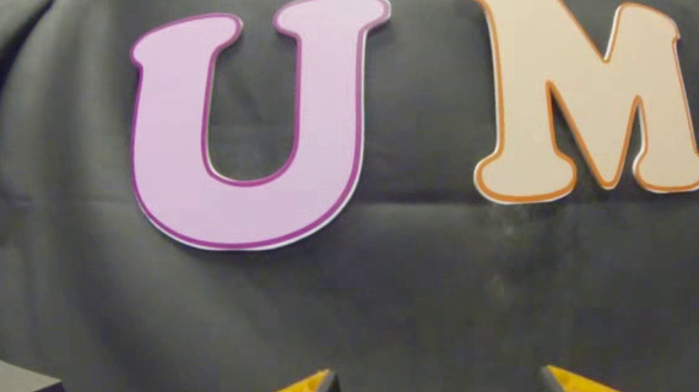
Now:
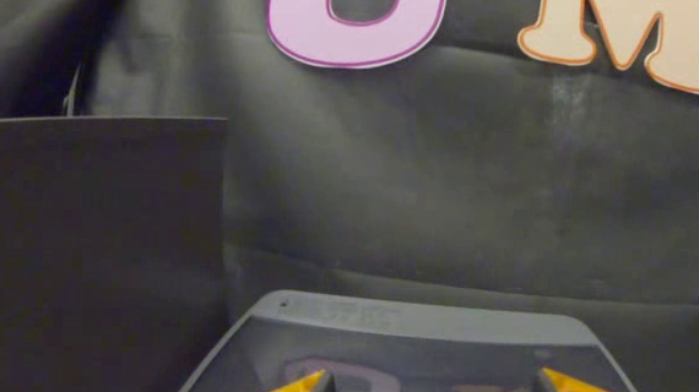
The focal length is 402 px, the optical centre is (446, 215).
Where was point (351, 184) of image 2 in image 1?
hidden
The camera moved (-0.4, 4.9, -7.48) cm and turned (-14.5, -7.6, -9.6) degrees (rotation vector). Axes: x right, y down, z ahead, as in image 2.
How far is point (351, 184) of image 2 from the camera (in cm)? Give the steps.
In image 1: hidden, so can't triangulate
Depth by eye: about 47.0 cm
